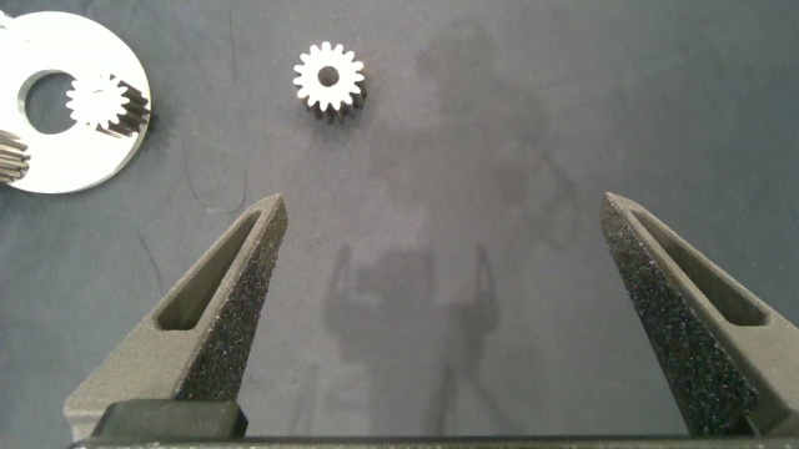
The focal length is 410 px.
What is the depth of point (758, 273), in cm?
31.8
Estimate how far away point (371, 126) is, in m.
0.316
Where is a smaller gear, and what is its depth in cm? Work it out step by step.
Pixel: (331, 86)
Opposite edges: (308, 54), (355, 108)
Apparent size = √((355 − 308)² + (108 − 54)²) = 72 px
Actual size ≈ 5.0 cm
Depth = focal length × actual size / apparent size = 410 × 5.0 / 72 = 28.5 cm
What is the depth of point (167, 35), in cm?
31.6
